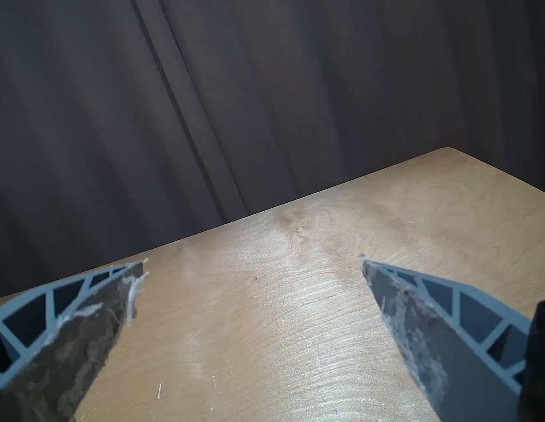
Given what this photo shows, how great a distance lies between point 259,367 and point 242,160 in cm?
81.9

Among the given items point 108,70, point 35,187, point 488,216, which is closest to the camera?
point 488,216

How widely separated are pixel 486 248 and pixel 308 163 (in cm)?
80.8

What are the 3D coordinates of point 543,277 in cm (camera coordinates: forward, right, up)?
(29.2, 27.3, -7.1)

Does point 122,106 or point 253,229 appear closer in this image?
point 253,229

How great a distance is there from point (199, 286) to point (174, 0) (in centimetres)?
84.1

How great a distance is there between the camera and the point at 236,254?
53.4 cm

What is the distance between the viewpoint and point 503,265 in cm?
32.7

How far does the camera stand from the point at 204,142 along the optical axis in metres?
1.015

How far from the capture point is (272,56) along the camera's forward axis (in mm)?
961

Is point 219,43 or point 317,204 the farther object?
point 219,43

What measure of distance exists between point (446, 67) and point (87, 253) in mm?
1464

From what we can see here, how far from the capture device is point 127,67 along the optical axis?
0.888 meters

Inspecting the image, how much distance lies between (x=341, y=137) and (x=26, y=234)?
1197 mm

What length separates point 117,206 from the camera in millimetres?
1069

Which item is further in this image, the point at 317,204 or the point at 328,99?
the point at 328,99

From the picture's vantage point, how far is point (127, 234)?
1118mm

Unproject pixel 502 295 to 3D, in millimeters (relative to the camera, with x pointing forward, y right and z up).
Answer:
(298, 227, -86)

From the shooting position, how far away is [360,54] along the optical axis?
3.290 ft

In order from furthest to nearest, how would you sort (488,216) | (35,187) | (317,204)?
(35,187)
(317,204)
(488,216)

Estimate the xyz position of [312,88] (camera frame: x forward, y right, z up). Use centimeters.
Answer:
(102.0, 13.5, 40.0)

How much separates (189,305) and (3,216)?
102.8cm

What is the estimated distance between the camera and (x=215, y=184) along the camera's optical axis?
1.082 meters
